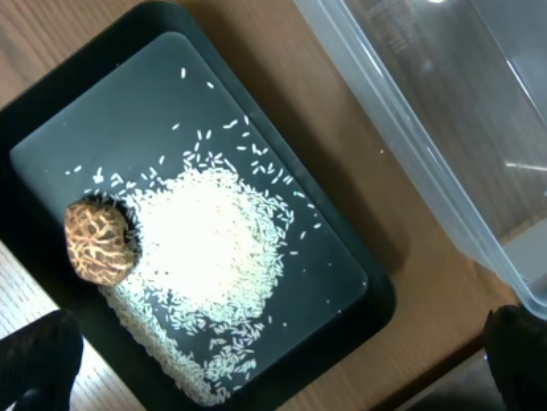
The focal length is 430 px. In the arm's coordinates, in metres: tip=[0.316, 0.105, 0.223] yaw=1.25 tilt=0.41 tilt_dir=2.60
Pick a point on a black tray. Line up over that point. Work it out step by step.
Black tray: at (41, 138)
Where the gripper would land: (254, 207)
Error right in the image ≈ -0.156 m
Error up in the image ≈ 0.050 m
Image right, in the arm's axes = (cos(yaw), sin(yaw)) = (cos(1.25), sin(1.25)) = (0.315, 0.949)
Image up, in the arm's axes = (-sin(yaw), cos(yaw)) = (-0.949, 0.315)
Move = error right * image right + error up * image up = -0.156 * (0.315, 0.949) + 0.050 * (-0.949, 0.315) = (-0.097, -0.132) m
Target = tip + move = (0.316, 0.105) + (-0.097, -0.132) = (0.219, -0.027) m
Length of the move = sqrt((-0.097)^2 + (-0.132)^2) = 0.164 m
Lined up before the move (within 0.02 m)? 0.164 >= 0.02, so no
